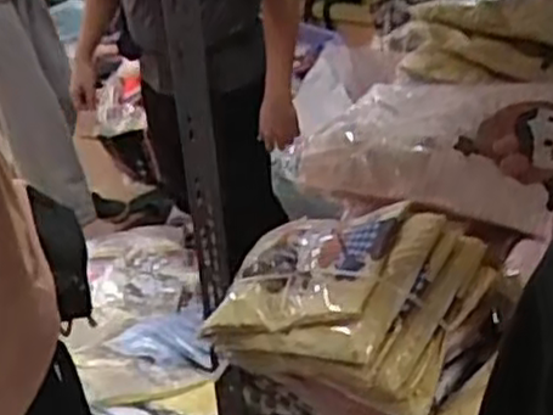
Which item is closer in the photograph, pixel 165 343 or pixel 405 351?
pixel 405 351

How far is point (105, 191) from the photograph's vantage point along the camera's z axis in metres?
2.826

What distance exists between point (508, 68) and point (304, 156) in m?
0.275

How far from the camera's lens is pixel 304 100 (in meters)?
2.916

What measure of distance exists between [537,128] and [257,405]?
1.552 ft

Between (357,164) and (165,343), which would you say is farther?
(165,343)

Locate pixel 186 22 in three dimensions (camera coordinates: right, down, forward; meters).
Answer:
(-0.089, -0.184, 0.872)

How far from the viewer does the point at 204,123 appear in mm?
958

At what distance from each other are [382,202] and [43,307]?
409 mm

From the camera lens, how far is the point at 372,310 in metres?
0.850

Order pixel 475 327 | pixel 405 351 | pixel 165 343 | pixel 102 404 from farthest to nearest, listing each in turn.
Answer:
pixel 165 343 > pixel 102 404 > pixel 475 327 > pixel 405 351

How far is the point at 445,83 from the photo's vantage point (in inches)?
43.45

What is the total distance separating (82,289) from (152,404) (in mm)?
835

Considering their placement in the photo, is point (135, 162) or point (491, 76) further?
point (135, 162)

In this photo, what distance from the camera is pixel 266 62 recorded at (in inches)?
69.47

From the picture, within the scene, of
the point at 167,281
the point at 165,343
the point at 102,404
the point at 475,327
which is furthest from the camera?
the point at 167,281

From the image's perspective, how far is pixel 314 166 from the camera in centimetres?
106.4

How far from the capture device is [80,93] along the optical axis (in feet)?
6.450

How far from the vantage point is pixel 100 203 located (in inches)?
110.83

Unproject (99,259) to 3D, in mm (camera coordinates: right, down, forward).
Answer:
(-477, 141, 2337)

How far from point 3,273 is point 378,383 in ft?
1.390

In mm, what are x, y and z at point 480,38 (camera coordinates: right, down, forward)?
(257, -212, 1080)

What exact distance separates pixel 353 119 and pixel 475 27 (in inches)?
7.62
